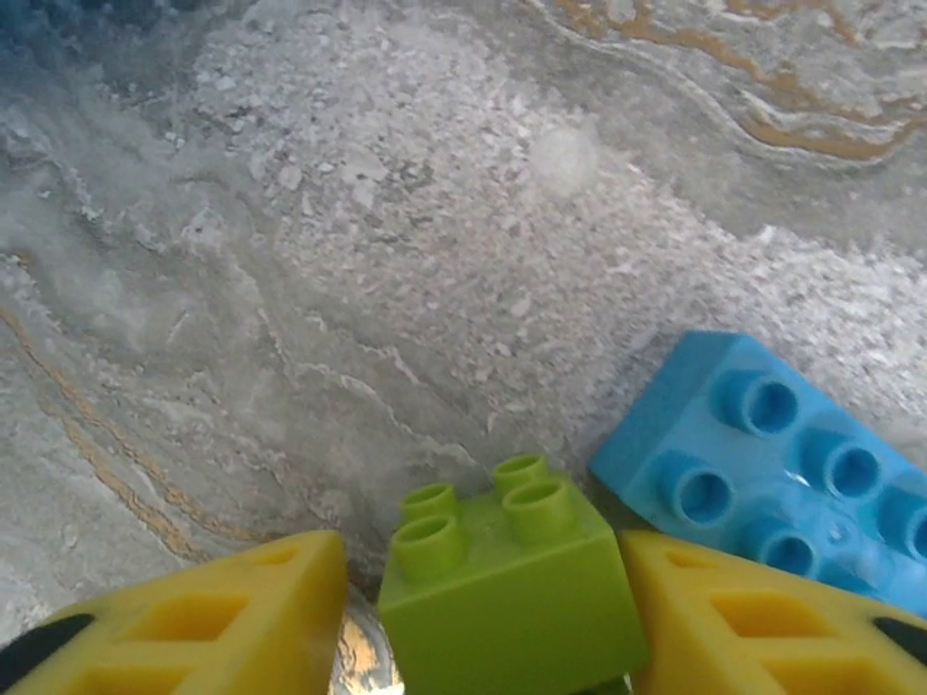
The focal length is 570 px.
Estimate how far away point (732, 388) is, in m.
0.08
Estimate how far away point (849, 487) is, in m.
0.09
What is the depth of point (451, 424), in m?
0.10
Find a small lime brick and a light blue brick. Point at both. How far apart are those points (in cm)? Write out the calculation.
Small lime brick: pixel (507, 594), depth ≈ 7.1 cm
Light blue brick: pixel (782, 471), depth ≈ 8.6 cm
Difference across the image ≈ 4.4 cm
Depth difference = 8.6 - 7.1 = 1.5 cm
Total distance = sqrt(difference across the image^2 + depth difference^2) = sqrt(4.4^2 + 1.5^2) = 4.6 cm
